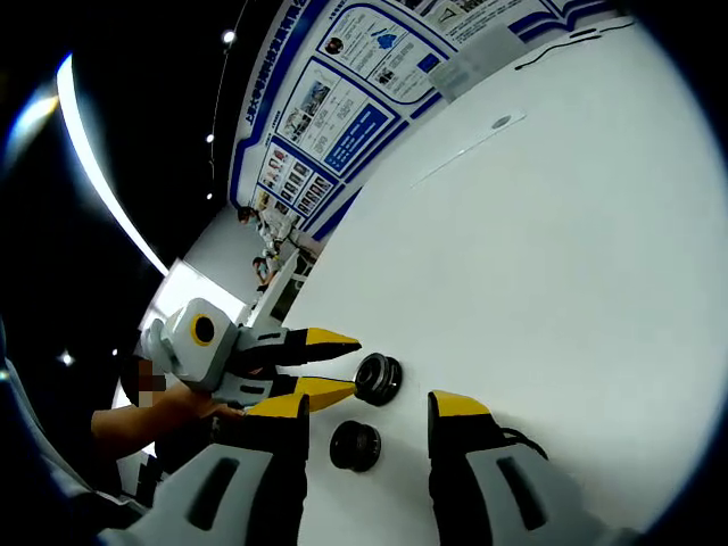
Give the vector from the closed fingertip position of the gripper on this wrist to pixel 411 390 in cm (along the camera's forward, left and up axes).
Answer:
(3.7, -2.7, -1.8)

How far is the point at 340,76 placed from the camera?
155.0 centimetres

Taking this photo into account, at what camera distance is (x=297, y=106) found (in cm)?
192.9

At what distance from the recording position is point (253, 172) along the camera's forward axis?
2.993 meters

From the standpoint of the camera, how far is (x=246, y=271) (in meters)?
3.872

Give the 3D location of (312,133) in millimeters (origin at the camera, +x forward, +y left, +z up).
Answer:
(2210, 612, 1614)

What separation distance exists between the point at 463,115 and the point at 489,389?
626mm

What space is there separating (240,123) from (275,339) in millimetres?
3290

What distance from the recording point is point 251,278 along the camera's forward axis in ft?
12.824

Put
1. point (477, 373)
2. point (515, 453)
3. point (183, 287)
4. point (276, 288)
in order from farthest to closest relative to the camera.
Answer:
point (183, 287)
point (276, 288)
point (477, 373)
point (515, 453)

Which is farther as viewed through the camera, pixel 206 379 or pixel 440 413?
pixel 206 379

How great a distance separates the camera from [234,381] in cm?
17.9

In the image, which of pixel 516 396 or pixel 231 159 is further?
pixel 231 159

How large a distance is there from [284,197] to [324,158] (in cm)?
111.2

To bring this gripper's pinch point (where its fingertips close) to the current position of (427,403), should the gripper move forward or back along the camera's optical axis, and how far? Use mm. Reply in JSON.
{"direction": "forward", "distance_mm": 19}

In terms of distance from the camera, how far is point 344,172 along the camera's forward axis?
2.584m

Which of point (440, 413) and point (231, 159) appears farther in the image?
point (231, 159)

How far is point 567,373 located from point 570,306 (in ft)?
0.124

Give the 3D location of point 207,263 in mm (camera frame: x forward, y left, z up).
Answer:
(3575, 2848, 334)

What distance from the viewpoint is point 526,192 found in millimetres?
172

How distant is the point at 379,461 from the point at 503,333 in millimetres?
123

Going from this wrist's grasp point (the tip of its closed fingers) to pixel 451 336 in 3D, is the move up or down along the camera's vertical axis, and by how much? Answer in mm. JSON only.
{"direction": "up", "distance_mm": 23}

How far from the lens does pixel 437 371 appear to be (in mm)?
155

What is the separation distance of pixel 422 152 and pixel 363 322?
48.6 centimetres

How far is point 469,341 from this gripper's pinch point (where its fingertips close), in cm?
7.0

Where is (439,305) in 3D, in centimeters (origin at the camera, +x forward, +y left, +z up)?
(19.5, -5.9, -1.9)

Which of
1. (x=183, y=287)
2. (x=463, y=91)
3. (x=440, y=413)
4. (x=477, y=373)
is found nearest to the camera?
(x=440, y=413)
